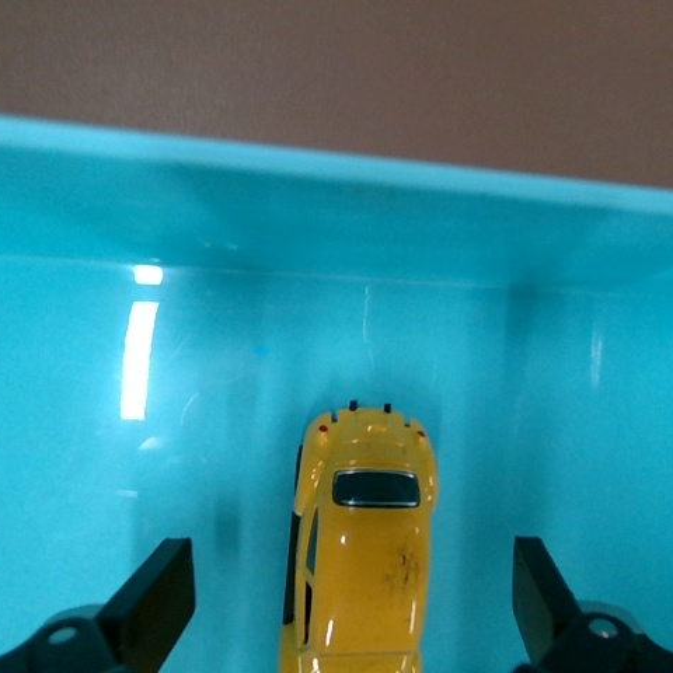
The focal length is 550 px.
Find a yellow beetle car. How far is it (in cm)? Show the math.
Position in the image: (366, 468)
Endpoints: (292, 535), (429, 547)
Span in pixels = sqrt((429 - 292)**2 + (547 - 535)**2) = 138 px
True span ~ 4.3 cm
Distance from the camera = focal length * true span / span in pixels = 550 * 4.3 / 138 = 17.1 cm
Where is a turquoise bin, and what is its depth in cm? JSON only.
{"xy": [606, 351], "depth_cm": 20.6}
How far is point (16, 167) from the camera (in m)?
0.096
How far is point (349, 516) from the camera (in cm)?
15.8
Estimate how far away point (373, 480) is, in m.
0.159
